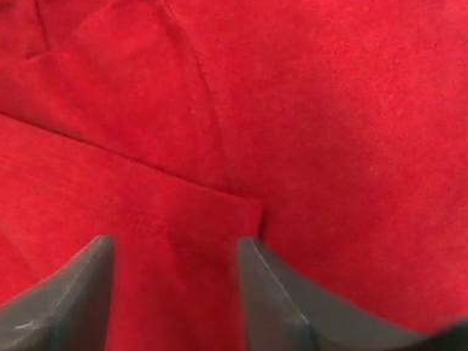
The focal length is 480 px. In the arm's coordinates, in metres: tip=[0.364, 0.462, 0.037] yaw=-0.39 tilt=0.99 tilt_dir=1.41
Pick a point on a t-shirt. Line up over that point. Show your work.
T-shirt: pixel (180, 72)
Going straight down, the gripper lands at: (209, 239)
Error right in the picture ≈ -0.011 m
Error up in the picture ≈ 0.068 m
Picture right, in the arm's axes = (cos(yaw), sin(yaw)) = (cos(-0.39), sin(-0.39)) = (0.925, -0.380)
Picture up, in the arm's axes = (-sin(yaw), cos(yaw)) = (0.380, 0.925)
Move = error right · picture right + error up · picture up = -0.011 · (0.925, -0.380) + 0.068 · (0.380, 0.925) = (0.016, 0.067) m
New position = tip + move = (0.364, 0.462) + (0.016, 0.067) = (0.380, 0.529) m
Distance to move = √(0.016² + 0.067²) = 0.069 m
Already lined up (within 0.02 m)? 0.069 ≥ 0.02, so no
